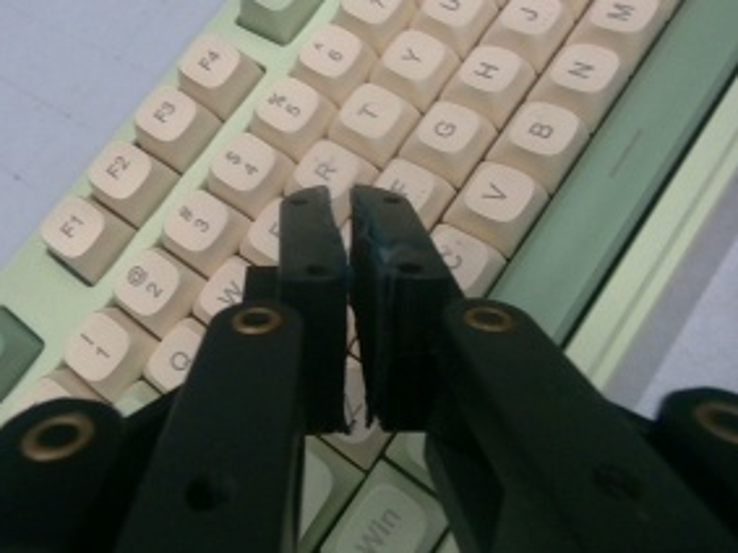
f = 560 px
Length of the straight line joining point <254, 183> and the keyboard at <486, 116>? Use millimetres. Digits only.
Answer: 59
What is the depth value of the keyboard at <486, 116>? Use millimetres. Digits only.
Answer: 141
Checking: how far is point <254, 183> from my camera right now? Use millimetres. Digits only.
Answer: 137
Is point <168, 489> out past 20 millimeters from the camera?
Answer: Yes.
